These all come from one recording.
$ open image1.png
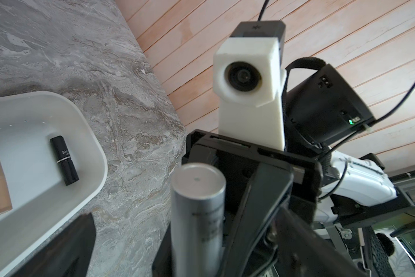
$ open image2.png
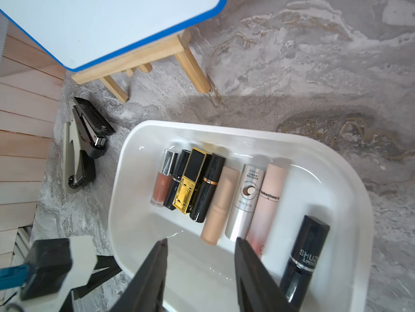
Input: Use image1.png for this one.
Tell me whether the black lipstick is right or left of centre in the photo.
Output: left
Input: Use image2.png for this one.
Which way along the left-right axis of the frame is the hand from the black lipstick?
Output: left
